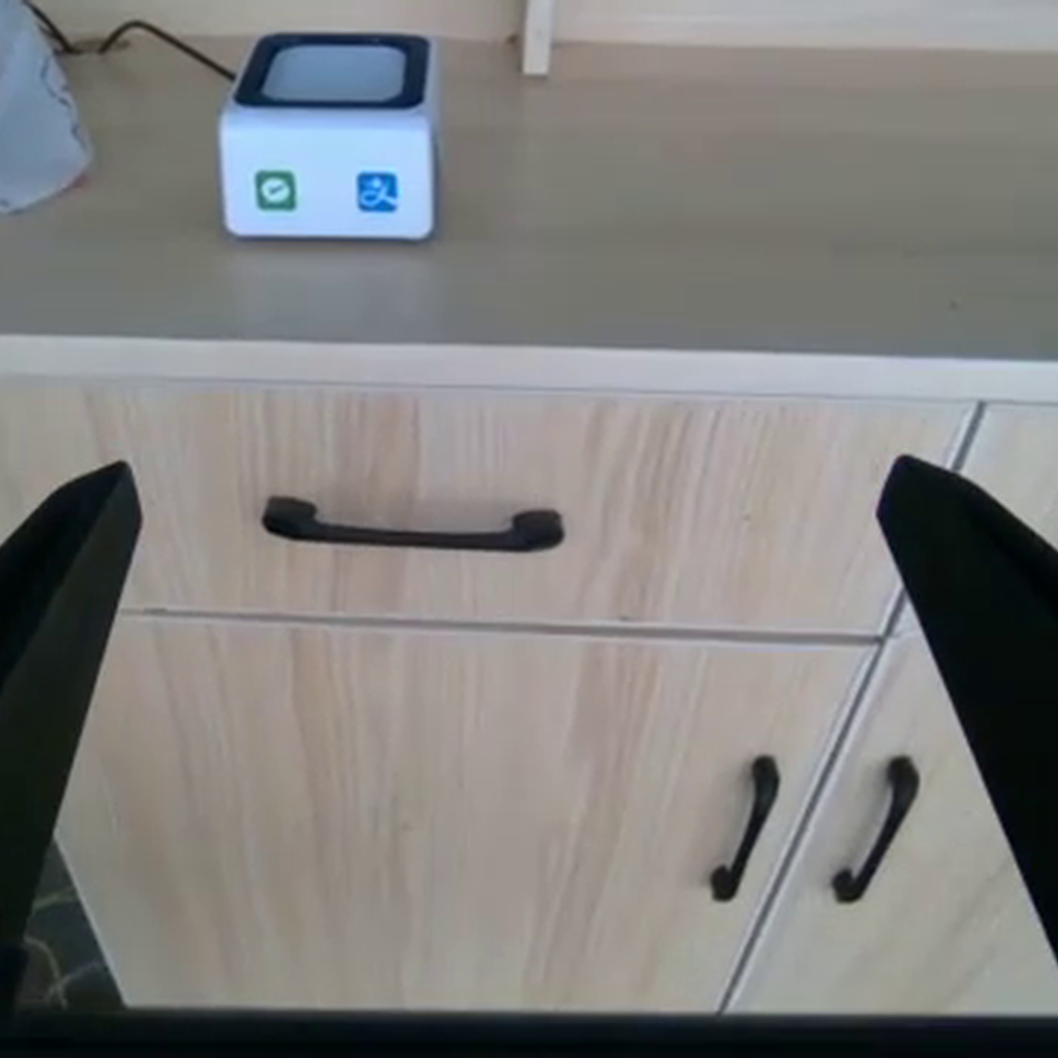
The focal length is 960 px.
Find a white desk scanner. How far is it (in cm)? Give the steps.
Pixel: (327, 119)
Opposite edges: (221, 133), (433, 138)
Apparent size = sqrt((433 - 221)^2 + (138 - 133)^2) = 212 px
Real size ≈ 9.0 cm
Depth = focal length * real size / apparent size = 960 * 9.0 / 212 = 40.8 cm
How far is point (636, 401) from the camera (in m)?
0.38
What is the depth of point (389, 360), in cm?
36.7
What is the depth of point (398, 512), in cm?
41.9
